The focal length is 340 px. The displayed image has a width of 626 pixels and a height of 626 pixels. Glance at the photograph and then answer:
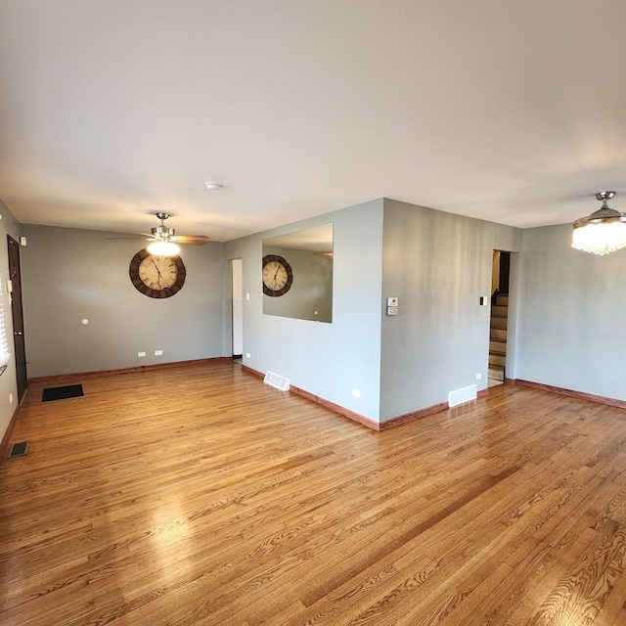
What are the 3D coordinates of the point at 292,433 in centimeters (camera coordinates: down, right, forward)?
(131, -22, 373)

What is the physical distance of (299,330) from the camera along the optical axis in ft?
16.6

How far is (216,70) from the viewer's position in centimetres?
155

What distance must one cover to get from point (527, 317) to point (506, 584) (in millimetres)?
4661

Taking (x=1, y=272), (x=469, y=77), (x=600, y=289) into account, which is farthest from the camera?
(x=600, y=289)

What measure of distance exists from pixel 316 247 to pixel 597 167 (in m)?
3.00

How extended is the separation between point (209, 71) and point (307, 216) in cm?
315

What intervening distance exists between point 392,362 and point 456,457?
113cm

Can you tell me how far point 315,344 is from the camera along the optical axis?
187 inches

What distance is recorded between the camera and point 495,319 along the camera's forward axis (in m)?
6.96

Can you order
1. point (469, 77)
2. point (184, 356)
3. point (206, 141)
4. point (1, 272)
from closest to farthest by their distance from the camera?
point (469, 77), point (206, 141), point (1, 272), point (184, 356)

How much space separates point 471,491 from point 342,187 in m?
2.84

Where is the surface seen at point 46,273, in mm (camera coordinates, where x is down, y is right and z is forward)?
(-643, -4328, 5582)

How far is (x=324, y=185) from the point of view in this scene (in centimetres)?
326

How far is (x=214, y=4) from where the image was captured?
3.87 feet

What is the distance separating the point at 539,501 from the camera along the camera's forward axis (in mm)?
2562

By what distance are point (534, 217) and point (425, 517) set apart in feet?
13.7

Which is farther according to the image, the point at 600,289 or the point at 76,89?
the point at 600,289

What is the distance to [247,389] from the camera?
539 cm

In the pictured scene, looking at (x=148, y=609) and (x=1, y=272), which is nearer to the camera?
(x=148, y=609)

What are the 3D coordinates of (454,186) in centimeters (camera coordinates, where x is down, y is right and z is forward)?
(-120, 133, 324)

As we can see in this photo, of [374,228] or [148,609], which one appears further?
[374,228]

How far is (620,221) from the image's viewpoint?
305 centimetres
